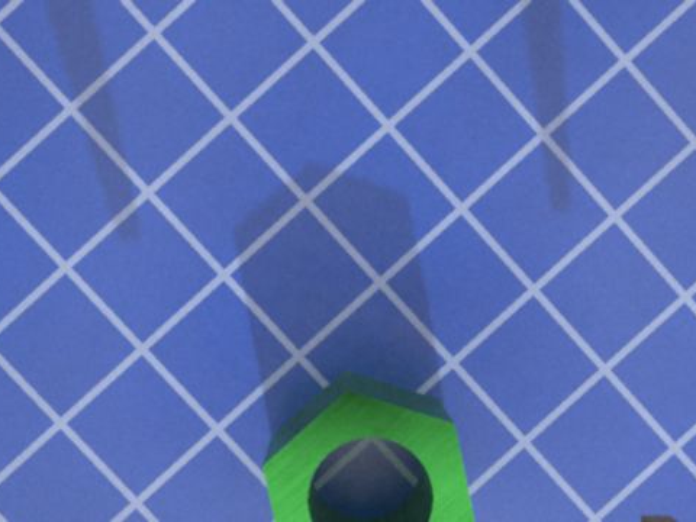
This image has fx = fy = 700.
Prompt: Is point [508, 195] less than 200 mm away from where the picture was taken? Reply YES or NO.
Response: YES

Prompt: How far is the nut @ [367, 416] from me, looking through this camera? Give it in mm.
Response: 137 mm

Prompt: So how far away from us is point [196, 399] in this picture? Give it in mm.
Response: 156 mm

